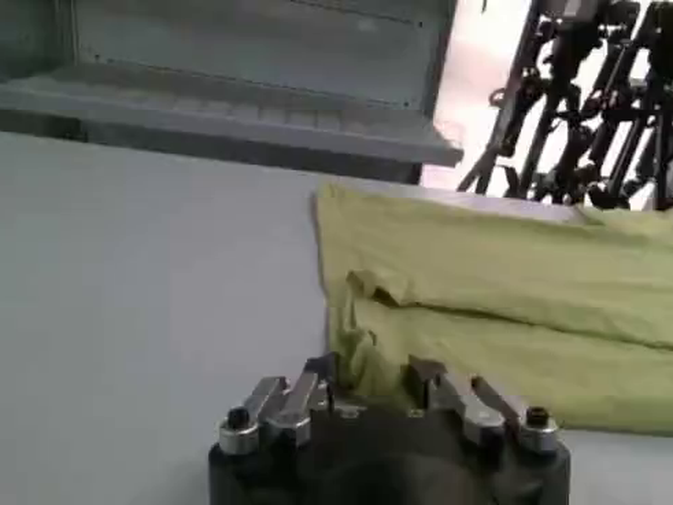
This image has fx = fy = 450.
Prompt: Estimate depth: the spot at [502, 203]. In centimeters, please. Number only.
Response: 49.3

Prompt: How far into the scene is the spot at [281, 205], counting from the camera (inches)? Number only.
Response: 15.6

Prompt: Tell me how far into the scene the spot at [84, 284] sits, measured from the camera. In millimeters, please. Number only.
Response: 257

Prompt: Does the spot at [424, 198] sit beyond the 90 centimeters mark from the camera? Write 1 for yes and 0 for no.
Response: 0

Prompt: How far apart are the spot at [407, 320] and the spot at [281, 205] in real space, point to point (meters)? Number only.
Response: 0.175

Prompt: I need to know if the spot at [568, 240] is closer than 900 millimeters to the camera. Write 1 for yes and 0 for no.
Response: 1

